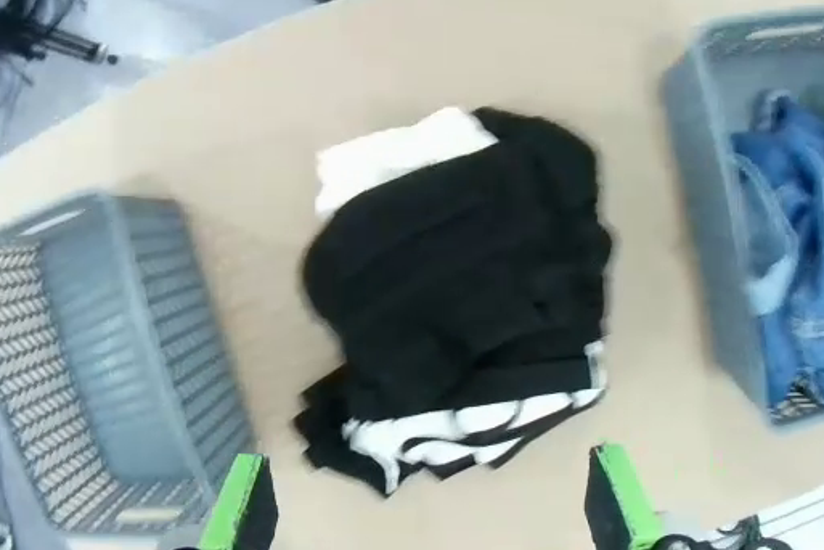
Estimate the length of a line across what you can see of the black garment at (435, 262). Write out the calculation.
True size ≈ 18.5 cm
Edge pixels: (406, 175), (484, 404)
Apparent size = √((484 − 406)² + (404 − 175)²) = 242 px
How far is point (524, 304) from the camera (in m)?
0.386
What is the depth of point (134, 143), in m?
0.520
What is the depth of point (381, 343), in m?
0.424
